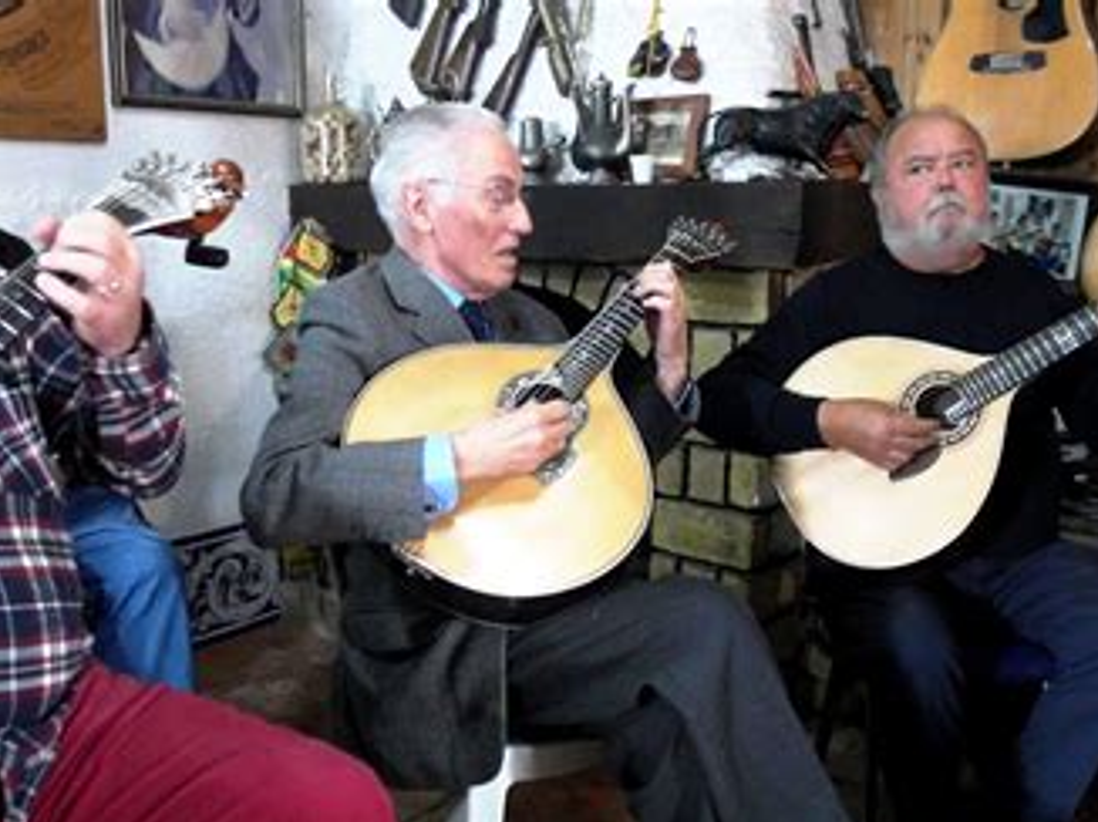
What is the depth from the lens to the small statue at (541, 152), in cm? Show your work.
Edges: (538, 116), (538, 182)
Real size across the line of sight ≈ 13.3 cm
Size in the image = 182 - 116 = 66 px
Focal length ≈ 1260 px
Distance from the camera = focal length × real size / size in the image = 1260 × 13.3 / 66 = 253.9 cm
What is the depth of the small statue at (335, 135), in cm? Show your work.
Edges: (333, 75), (336, 182)
Real size across the line of sight ≈ 24.2 cm
Size in the image = √((336 - 333)² + (182 - 75)²) = 107 px
Distance from the camera = focal length × real size / size in the image = 1260 × 24.2 / 107 = 285.0 cm
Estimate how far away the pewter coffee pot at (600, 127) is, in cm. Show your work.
Edges: (601, 75), (593, 174)
Real size across the line of sight ≈ 18.8 cm
Size in the image = √((601 - 593)² + (174 - 75)²) = 99 px
Distance from the camera = focal length × real size / size in the image = 1260 × 18.8 / 99 = 239.3 cm
